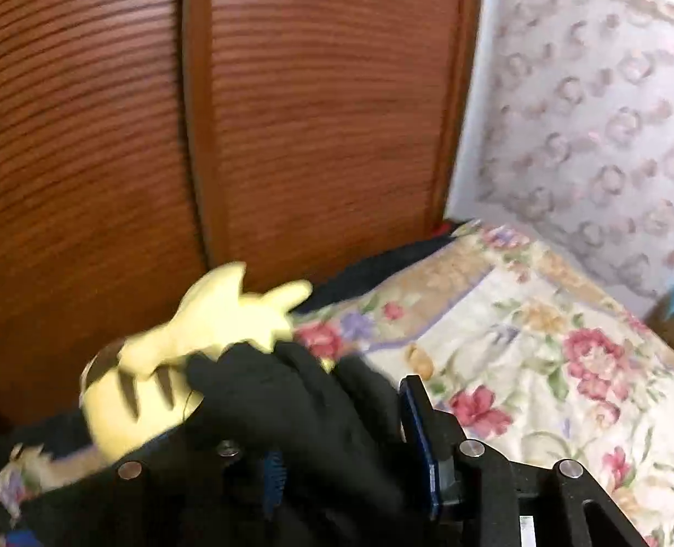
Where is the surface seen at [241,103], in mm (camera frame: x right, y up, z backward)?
(-149, 266, -465)

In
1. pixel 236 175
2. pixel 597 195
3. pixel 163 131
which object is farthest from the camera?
pixel 597 195

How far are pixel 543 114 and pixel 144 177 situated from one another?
1192 millimetres

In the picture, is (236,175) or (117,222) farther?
(236,175)

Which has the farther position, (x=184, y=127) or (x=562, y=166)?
(x=562, y=166)

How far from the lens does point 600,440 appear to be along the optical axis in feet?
1.133

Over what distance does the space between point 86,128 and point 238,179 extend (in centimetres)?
26.9

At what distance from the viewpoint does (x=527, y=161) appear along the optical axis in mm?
1053

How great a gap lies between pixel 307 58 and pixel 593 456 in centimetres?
77.3

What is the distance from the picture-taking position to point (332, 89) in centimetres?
56.4

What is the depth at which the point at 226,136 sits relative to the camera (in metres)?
0.477

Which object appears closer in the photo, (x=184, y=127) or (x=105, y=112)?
(x=105, y=112)

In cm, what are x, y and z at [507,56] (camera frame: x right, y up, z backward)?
(58.4, 78.4, -90.2)

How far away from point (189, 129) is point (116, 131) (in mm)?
113

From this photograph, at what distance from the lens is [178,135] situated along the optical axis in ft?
1.408

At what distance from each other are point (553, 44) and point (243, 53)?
1.028 metres

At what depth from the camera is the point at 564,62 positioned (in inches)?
30.52

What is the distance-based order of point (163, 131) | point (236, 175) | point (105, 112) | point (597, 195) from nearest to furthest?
point (105, 112) → point (163, 131) → point (236, 175) → point (597, 195)

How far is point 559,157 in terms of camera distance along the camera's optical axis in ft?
3.160

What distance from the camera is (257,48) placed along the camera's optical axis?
0.428 metres

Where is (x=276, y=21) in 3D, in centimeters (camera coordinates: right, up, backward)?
(-9.8, 39.8, -41.7)

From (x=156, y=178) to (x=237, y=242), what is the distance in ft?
0.646

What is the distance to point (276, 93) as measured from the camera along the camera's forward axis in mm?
495
